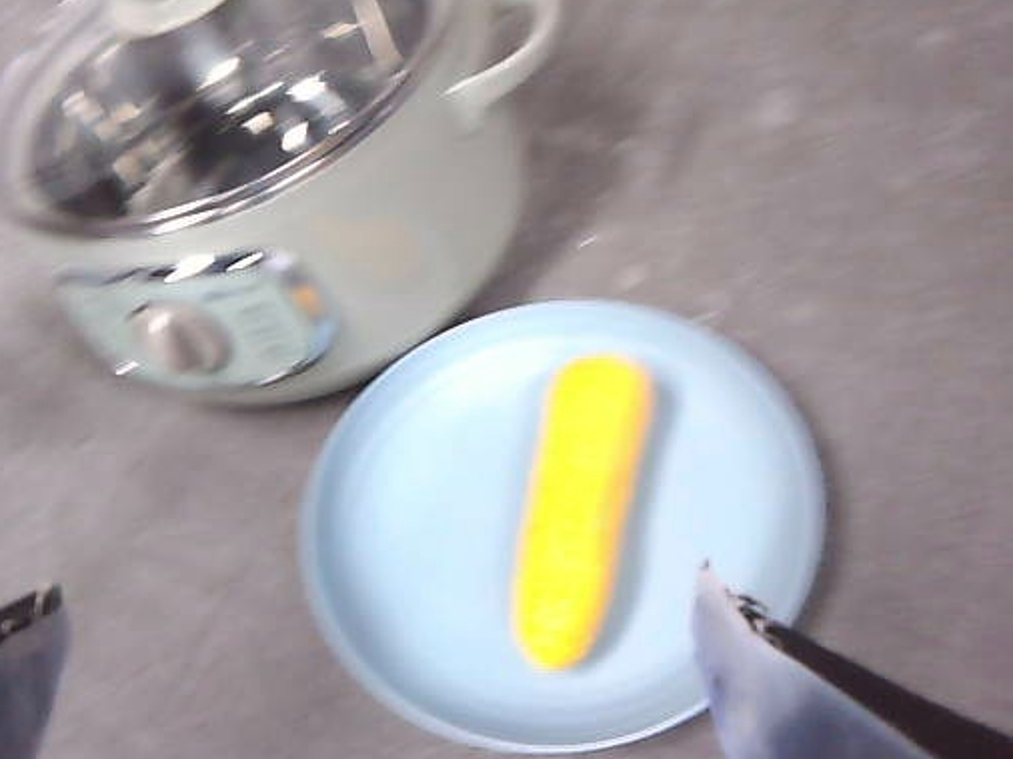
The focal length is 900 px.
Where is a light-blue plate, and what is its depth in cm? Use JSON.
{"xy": [415, 499], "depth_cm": 40.0}
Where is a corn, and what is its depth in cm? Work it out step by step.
Location: (597, 417)
Edges: (542, 668), (610, 355)
Apparent size = √((610 - 542)² + (668 - 355)²) = 320 px
True size ≈ 12.7 cm
Depth = focal length × true size / apparent size = 900 × 12.7 / 320 = 35.7 cm
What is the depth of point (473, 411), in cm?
41.4
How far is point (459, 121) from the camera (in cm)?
36.9
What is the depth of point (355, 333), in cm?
39.7
